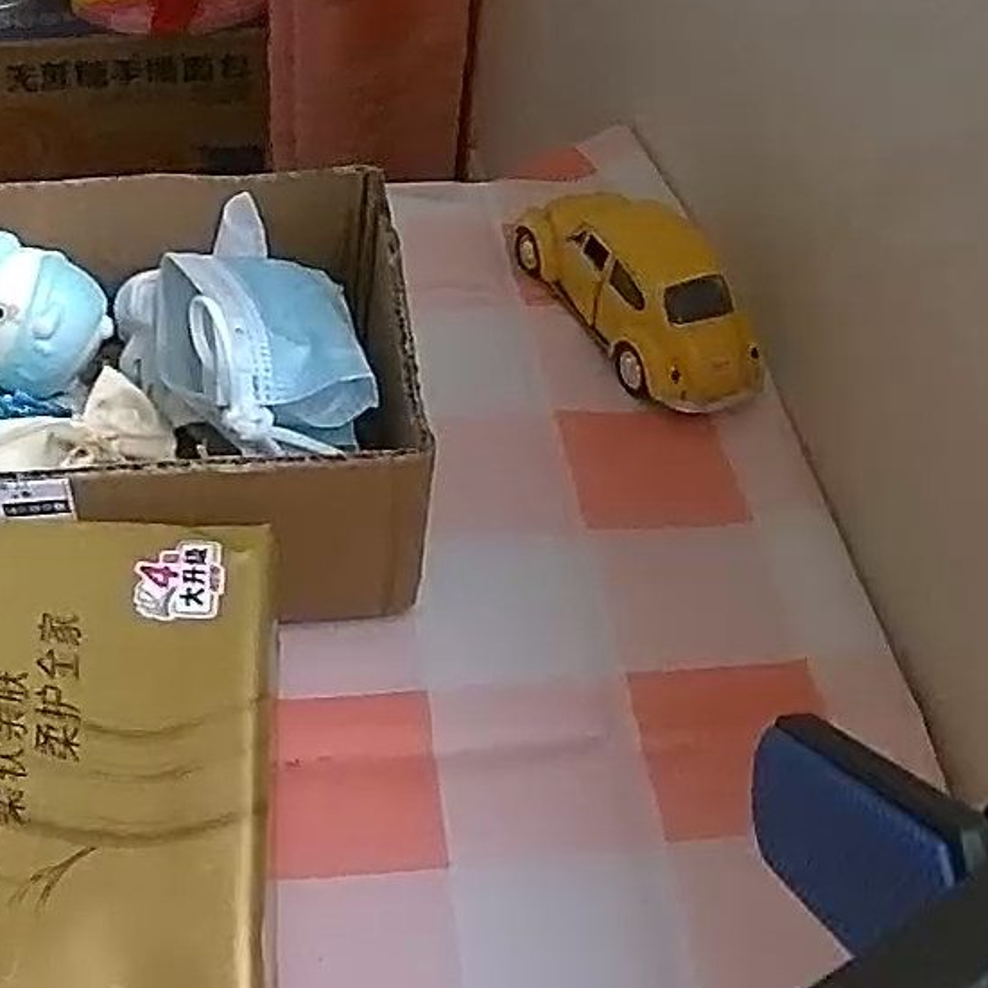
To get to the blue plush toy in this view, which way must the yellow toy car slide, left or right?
Left
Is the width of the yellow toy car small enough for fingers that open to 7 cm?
Yes
